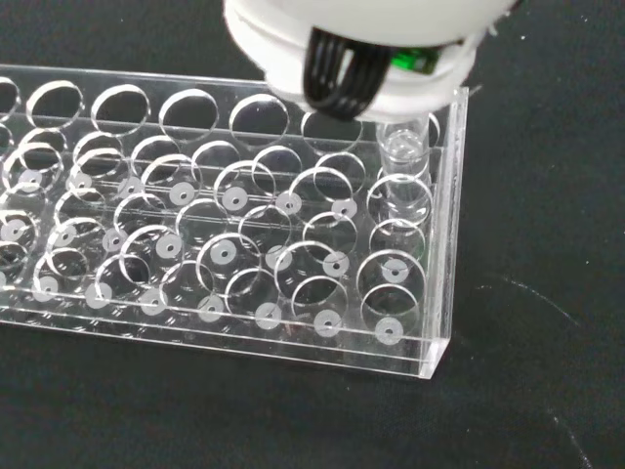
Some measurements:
- extra camera distance the spot at pixel [175, 32] compared to the spot at pixel [584, 393]: 0.082 m
- extra camera distance the spot at pixel [197, 62] compared to the spot at pixel [488, 210]: 0.044 m
- the spot at pixel [354, 150] observed depth: 0.259 m
- the spot at pixel [347, 302] z-depth: 0.235 m
- est. distance the spot at pixel [488, 210] to the spot at pixel [584, 393]: 0.078 m
- the spot at pixel [544, 153] z-depth: 0.255 m
- measured distance the spot at pixel [197, 62] to the spot at pixel [175, 32]: 0.023 m
